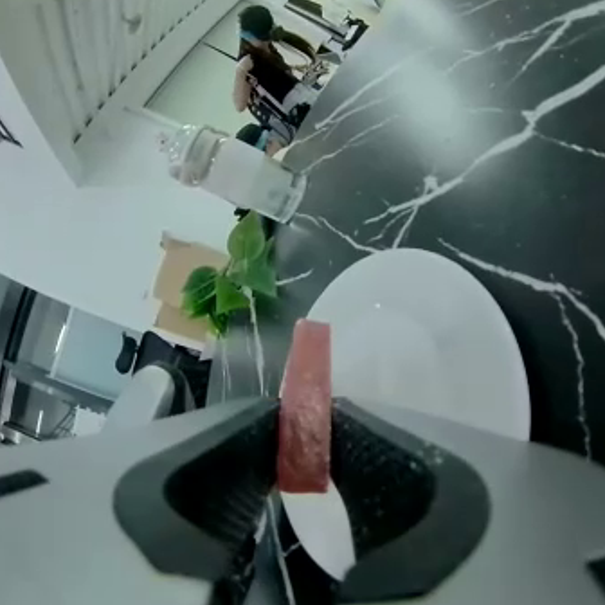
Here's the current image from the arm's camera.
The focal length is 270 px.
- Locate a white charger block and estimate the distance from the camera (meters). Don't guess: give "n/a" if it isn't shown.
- n/a
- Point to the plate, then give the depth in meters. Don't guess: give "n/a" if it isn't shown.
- column 438, row 339, 0.098 metres
